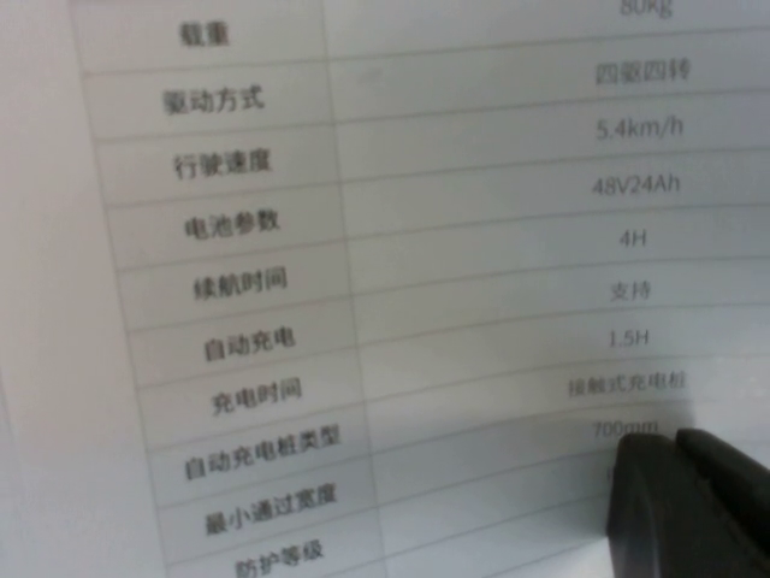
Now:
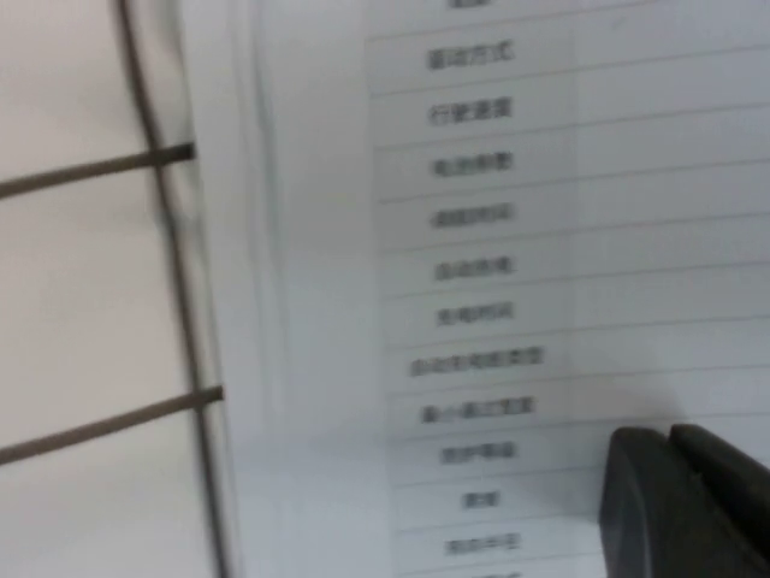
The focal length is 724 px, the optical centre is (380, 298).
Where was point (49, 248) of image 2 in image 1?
out of view
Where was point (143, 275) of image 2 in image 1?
out of view
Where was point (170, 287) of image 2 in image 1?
out of view
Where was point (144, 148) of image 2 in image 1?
out of view
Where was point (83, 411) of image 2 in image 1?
out of view
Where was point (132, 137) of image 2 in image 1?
out of view
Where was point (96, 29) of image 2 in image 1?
out of view
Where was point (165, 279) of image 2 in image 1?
out of view
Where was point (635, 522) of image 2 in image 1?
on the gripper
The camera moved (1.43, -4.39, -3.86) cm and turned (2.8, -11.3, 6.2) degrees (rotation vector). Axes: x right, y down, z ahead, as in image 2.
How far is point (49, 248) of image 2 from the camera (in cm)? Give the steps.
Match in image 1: out of view, so can't triangulate
Depth by eye ≈ 14.5 cm
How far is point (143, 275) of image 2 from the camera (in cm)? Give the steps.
Match in image 1: out of view, so can't triangulate
Depth by eye ≈ 14.8 cm
